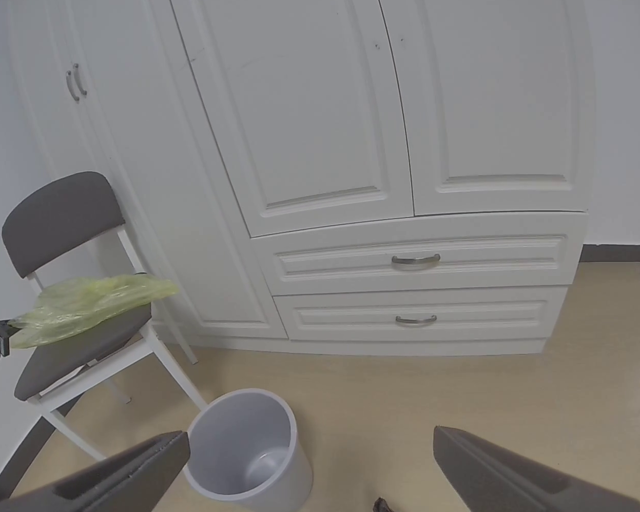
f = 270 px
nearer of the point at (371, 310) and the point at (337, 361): The point at (371, 310)
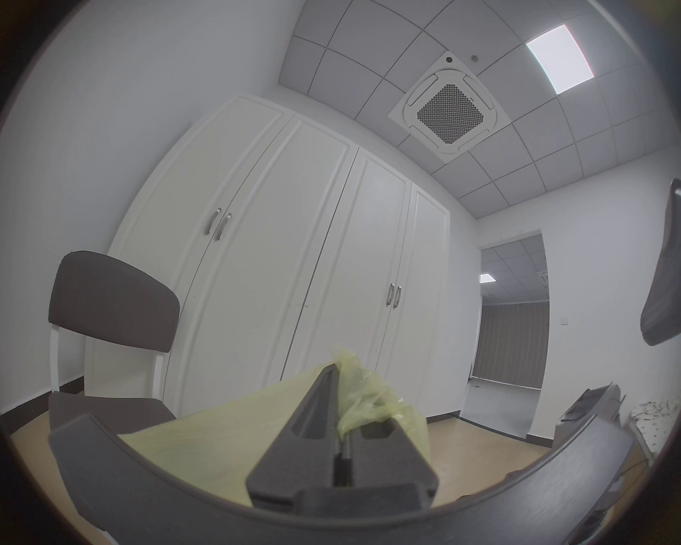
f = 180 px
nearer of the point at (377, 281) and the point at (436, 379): The point at (377, 281)
